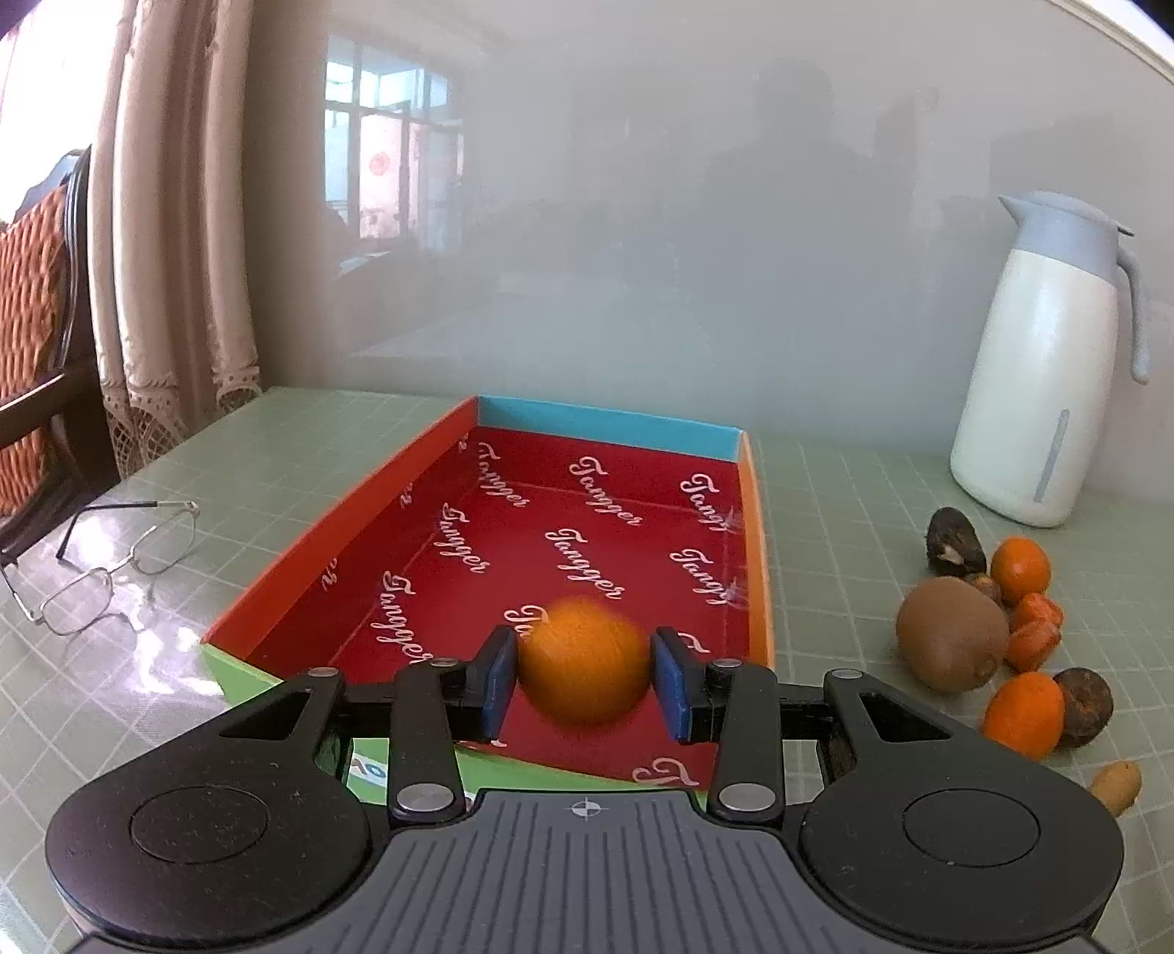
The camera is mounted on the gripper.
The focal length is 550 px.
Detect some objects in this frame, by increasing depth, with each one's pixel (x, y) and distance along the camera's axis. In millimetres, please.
round brown fruit: [952, 635]; 196 mm
red box: [501, 511]; 336 mm

